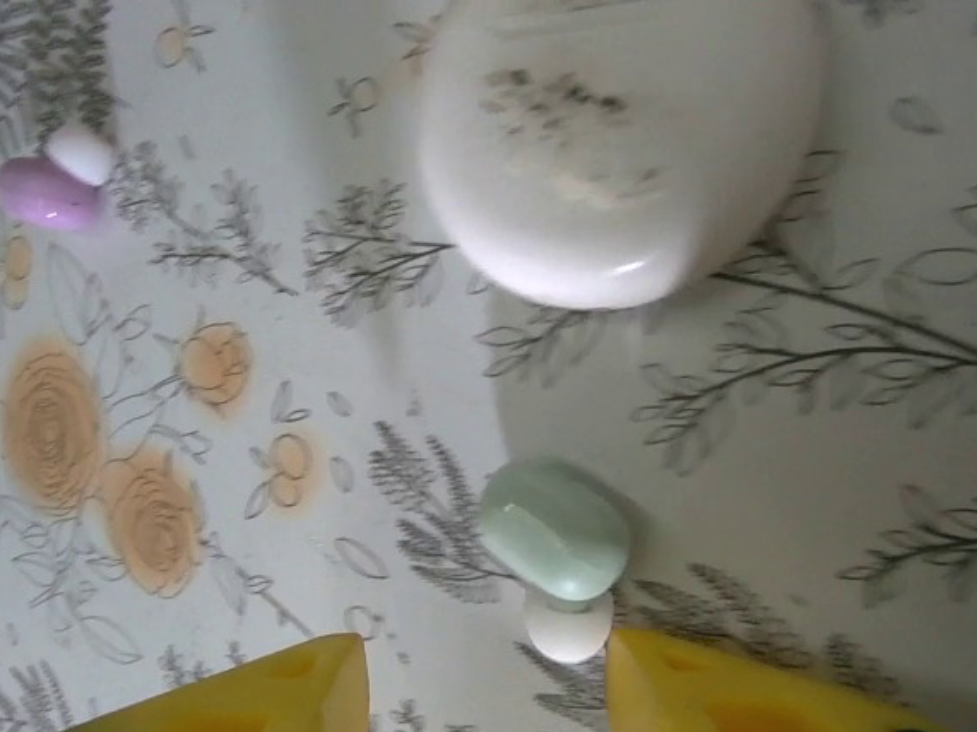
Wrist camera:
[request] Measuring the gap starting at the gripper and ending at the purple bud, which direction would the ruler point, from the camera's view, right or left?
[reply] Left
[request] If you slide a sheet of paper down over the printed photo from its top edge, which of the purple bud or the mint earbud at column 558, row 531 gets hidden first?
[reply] The purple bud
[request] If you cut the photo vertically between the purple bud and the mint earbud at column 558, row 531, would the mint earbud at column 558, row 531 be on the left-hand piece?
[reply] No
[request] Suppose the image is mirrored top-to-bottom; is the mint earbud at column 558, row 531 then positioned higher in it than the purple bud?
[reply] Yes
